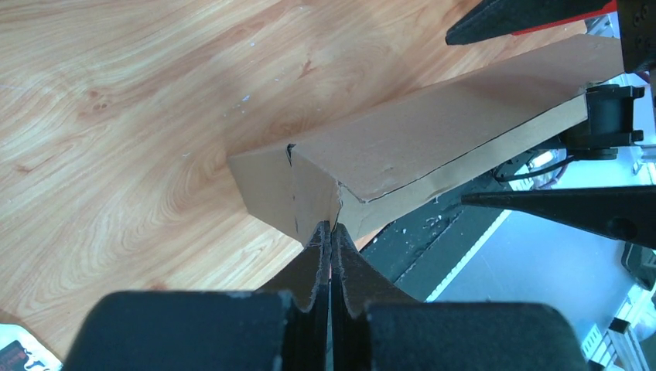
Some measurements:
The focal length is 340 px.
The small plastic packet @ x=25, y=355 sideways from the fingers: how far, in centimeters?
24.1 centimeters to the left or so.
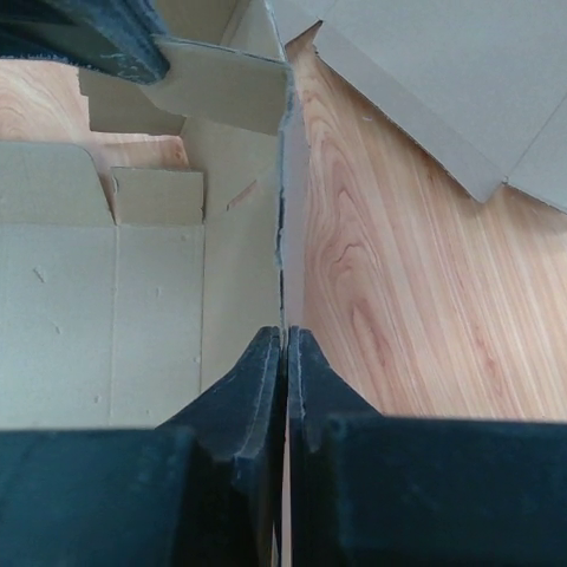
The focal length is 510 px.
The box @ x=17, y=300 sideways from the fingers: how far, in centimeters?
17.0 centimeters to the left or so.
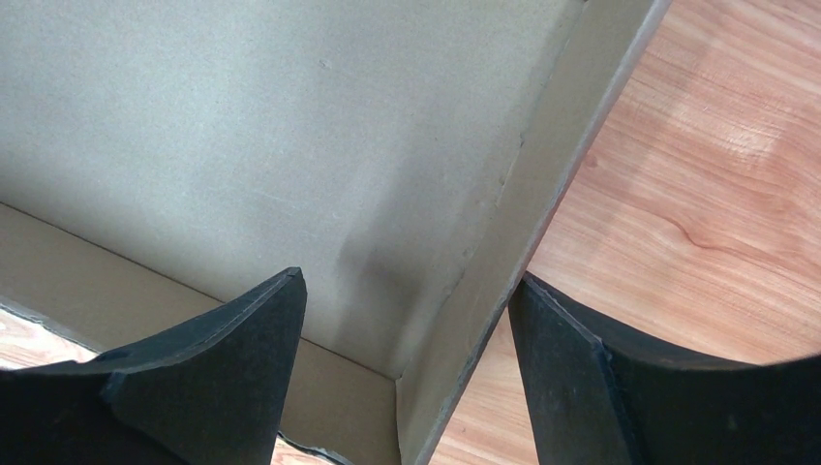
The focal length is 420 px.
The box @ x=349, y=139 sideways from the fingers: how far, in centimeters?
1.8 centimeters to the left or so.
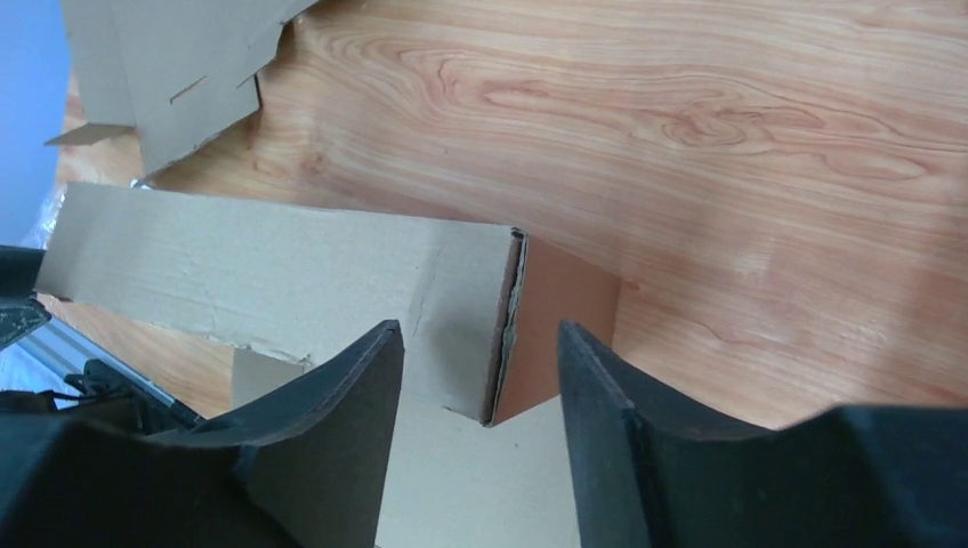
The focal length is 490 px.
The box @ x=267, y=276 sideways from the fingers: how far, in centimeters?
7.7 centimeters to the left or so.
